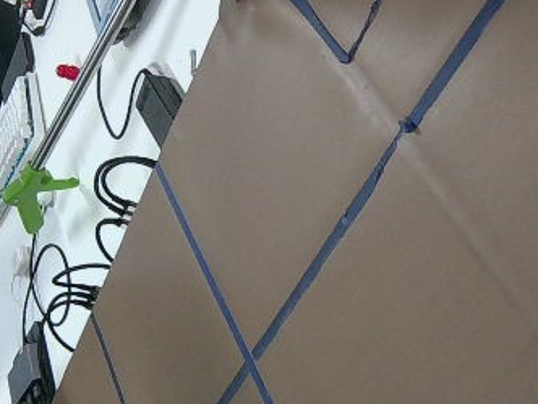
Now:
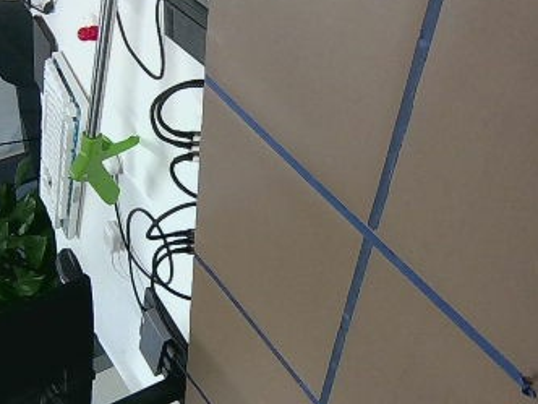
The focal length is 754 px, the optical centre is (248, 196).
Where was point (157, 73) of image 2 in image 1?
[117, 134]
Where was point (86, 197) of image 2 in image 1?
[9, 215]
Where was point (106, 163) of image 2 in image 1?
[39, 195]
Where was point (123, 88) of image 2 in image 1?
[81, 133]
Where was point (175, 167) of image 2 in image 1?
[102, 227]
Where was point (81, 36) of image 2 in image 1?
[59, 71]
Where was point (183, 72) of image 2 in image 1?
[140, 146]
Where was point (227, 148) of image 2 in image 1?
[154, 231]
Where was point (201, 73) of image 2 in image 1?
[156, 155]
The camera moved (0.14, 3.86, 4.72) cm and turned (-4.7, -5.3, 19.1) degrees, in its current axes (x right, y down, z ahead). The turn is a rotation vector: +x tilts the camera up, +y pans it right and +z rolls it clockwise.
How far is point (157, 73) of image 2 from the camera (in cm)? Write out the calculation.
In image 1: (117, 134)
Lens distortion: small
Corrected for the turn = (117, 134) rotated by (4.7, 5.3, -19.1) degrees = (163, 108)
Shift in y = 108 − 73 = 35 px
Pixels from centre = 108 − 196 = -88 px
Depth = (focal length × move down − pixels from centre × move ahead) / shift = (754 × 3.86 − (-88) × 4.72) / 35 = (2910.44 − (-415.36)) / 35 = 3325.8 / 35 = 95.0 cm
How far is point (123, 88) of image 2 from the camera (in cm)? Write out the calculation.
In image 1: (81, 133)
Lens distortion: small
Corrected for the turn = (81, 133) rotated by (4.7, 5.3, -19.1) degrees = (129, 119)
Shift in y = 119 − 88 = 31 px
Pixels from centre = 119 − 196 = -77 px
Depth = (focal length × move down − pixels from centre × move ahead) / shift = (754 × 3.86 − (-77) × 4.72) / 31 = (2910.44 − (-363.44)) / 31 = 3273.88 / 31 = 105.6 cm
